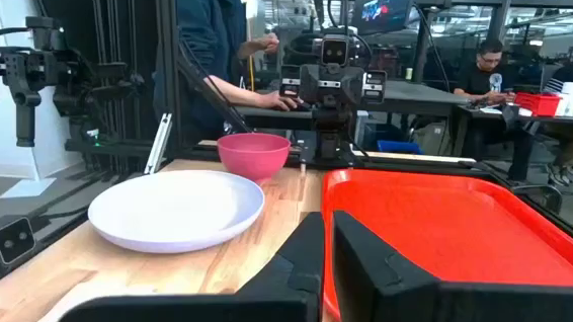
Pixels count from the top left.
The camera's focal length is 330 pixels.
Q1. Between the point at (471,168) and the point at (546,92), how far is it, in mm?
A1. My estimate is 2150 mm.

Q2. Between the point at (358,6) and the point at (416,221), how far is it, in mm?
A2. My estimate is 1152 mm.

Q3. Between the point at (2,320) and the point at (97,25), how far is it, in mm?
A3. My estimate is 2741 mm.

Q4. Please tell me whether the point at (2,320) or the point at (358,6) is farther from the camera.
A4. It's the point at (358,6).

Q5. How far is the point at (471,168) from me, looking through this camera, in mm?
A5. It's 758 mm away.

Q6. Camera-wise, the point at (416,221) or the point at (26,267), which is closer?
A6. The point at (26,267) is nearer the lens.

